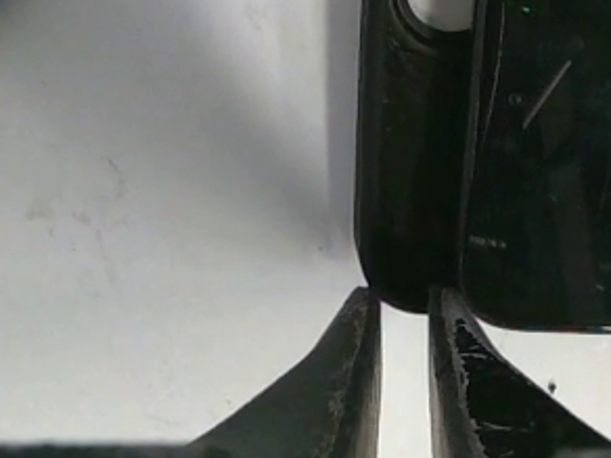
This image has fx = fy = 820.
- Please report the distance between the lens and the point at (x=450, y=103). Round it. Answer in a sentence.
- It's about 13 centimeters away.
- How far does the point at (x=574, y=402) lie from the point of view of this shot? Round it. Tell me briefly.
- Around 18 centimeters.
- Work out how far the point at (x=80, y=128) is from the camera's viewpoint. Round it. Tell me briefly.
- 14 centimeters or so.
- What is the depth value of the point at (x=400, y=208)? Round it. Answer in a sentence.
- The camera is 14 centimeters from the point at (x=400, y=208).
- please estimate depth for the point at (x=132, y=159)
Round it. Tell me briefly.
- Looks like 14 centimeters.
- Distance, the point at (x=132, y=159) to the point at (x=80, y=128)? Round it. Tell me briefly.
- Roughly 1 centimeter in a straight line.
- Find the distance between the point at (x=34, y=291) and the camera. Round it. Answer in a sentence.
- I'd estimate 15 centimeters.
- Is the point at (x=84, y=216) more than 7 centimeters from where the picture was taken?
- Yes.
